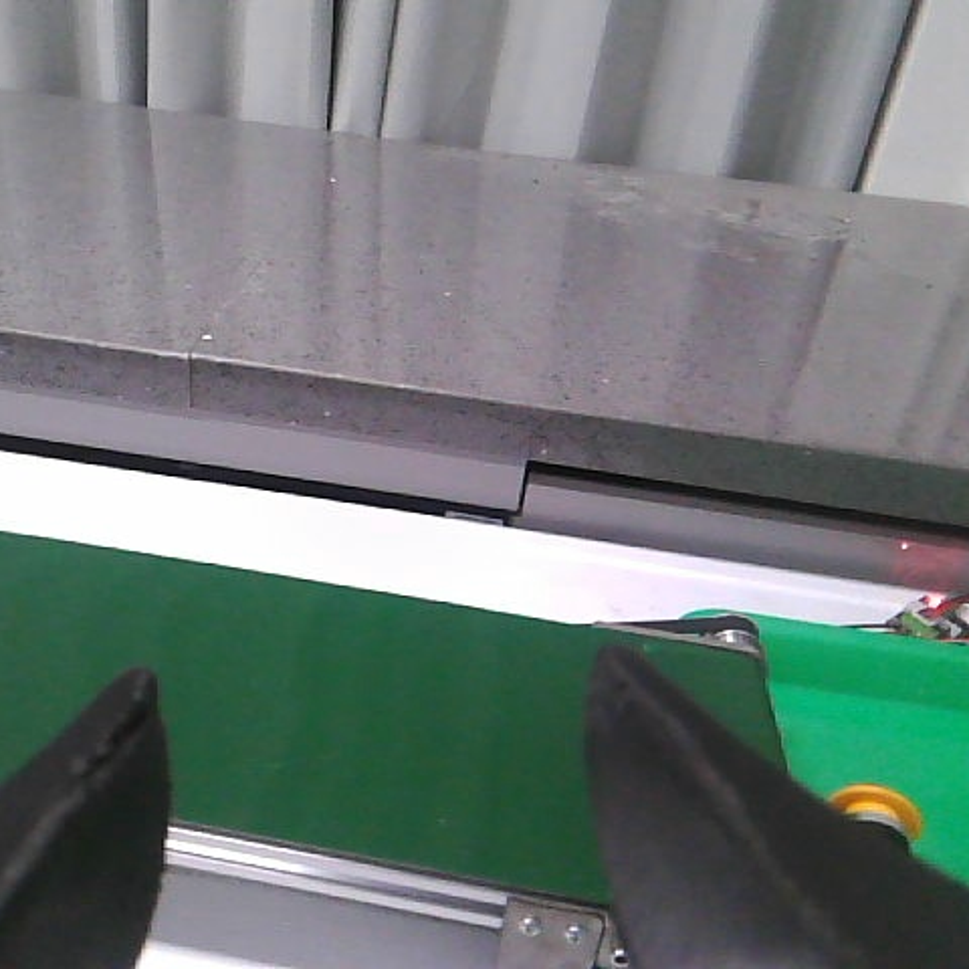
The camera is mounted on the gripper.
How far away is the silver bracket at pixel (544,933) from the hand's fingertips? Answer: around 27.8 cm
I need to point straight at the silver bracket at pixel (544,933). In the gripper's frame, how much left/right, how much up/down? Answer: right: 5.9 cm, down: 20.8 cm
